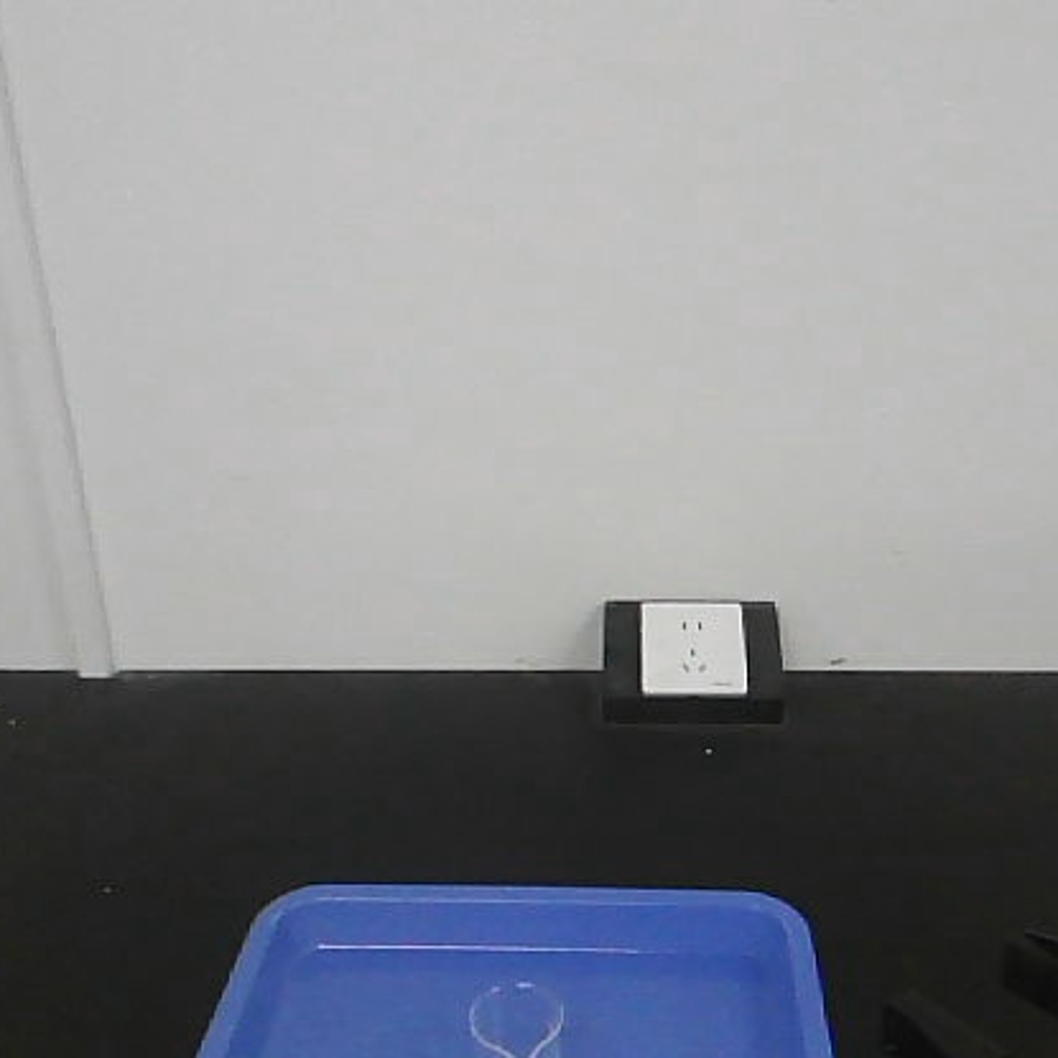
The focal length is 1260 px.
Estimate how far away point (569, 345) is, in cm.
98.0
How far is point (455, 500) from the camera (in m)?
1.032
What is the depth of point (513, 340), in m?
0.974
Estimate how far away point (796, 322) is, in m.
0.967
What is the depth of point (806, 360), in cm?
98.1
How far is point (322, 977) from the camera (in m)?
0.755
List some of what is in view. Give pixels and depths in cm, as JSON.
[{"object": "blue plastic tray", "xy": [353, 1021], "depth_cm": 72.5}]
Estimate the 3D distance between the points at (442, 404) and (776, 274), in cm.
27.7
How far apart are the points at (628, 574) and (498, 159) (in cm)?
34.5
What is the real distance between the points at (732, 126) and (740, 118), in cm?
0.7
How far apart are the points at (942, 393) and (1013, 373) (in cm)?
5.8
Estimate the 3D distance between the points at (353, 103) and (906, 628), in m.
0.604
